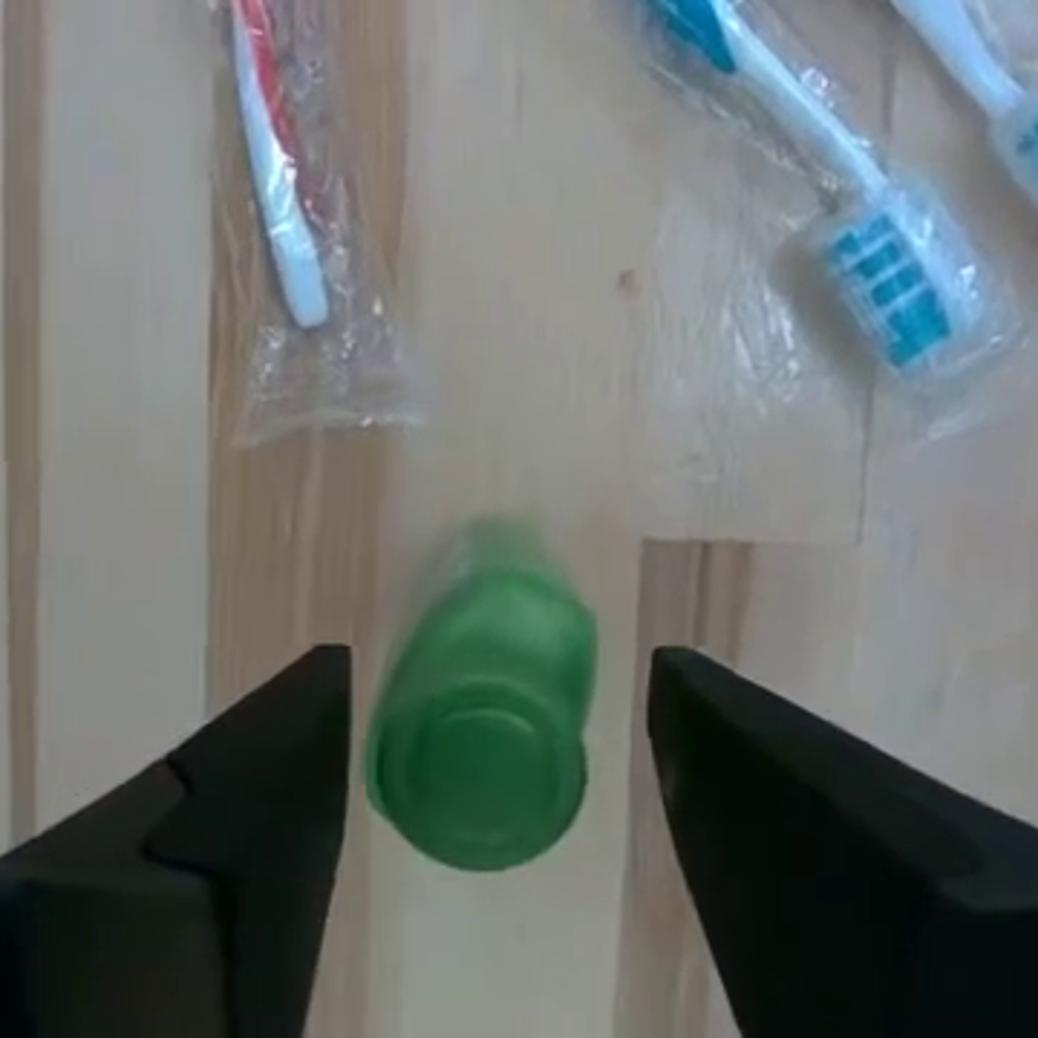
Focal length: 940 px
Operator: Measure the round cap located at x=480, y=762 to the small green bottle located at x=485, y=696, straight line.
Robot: 7 millimeters or so.
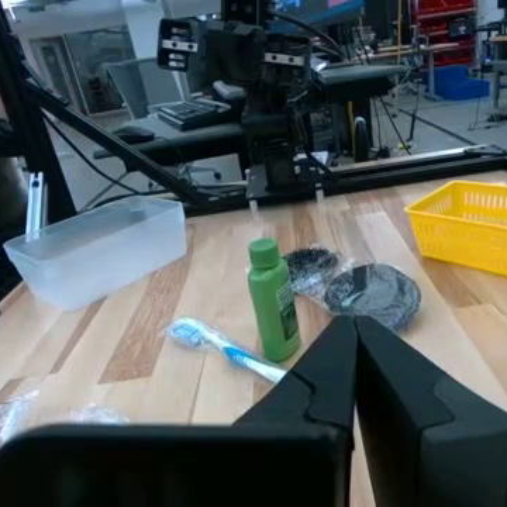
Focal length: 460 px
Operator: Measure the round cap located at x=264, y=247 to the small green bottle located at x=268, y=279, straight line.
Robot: 25 millimeters or so.
